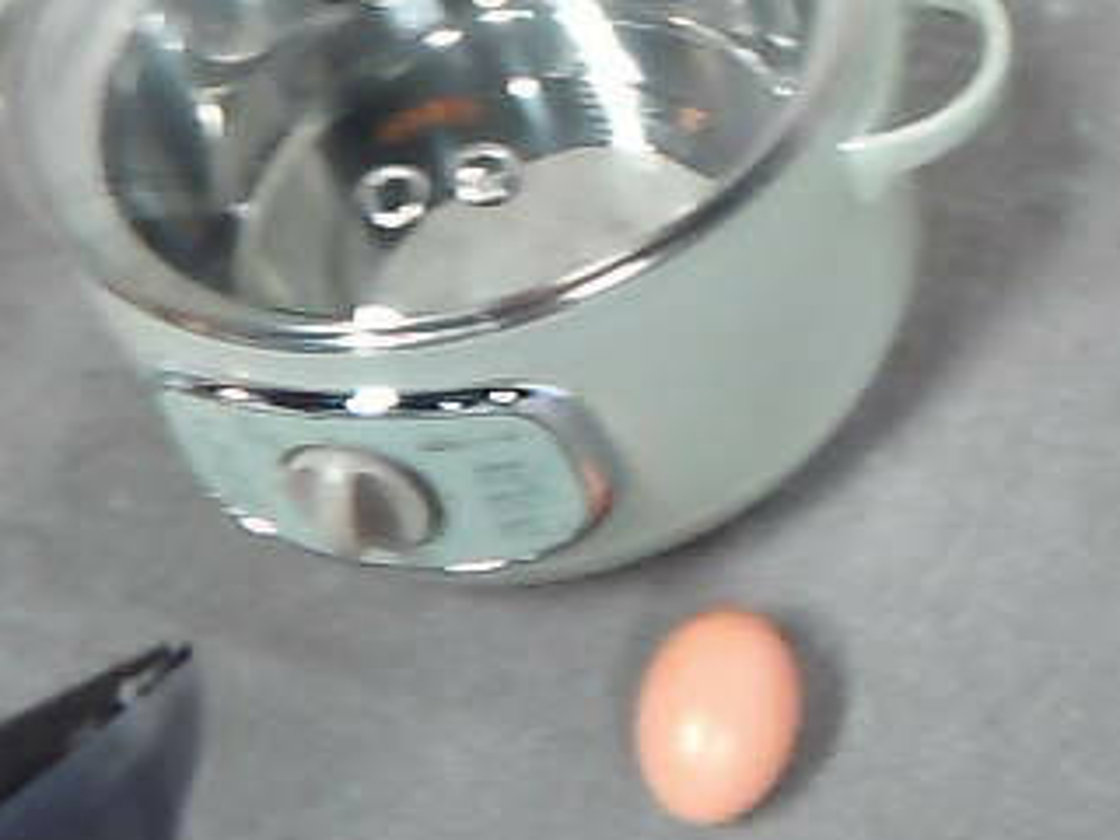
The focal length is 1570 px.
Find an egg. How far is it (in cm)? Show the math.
Position in the image: (719, 705)
Edges: (717, 610), (717, 820)
Apparent size = 820 - 610 = 210 px
True size ≈ 5.5 cm
Depth = focal length × true size / apparent size = 1570 × 5.5 / 210 = 41.1 cm
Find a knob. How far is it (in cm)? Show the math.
Position in the image: (369, 509)
Edges: (292, 502), (432, 502)
Apparent size = 432 - 292 = 140 px
True size ≈ 3.6 cm
Depth = focal length × true size / apparent size = 1570 × 3.6 / 140 = 40.4 cm
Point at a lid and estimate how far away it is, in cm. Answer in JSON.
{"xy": [460, 22], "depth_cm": 50.2}
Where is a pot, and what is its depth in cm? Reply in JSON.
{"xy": [467, 152], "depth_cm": 53.3}
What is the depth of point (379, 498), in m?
0.398
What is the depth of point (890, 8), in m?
0.426
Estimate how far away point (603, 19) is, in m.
0.506
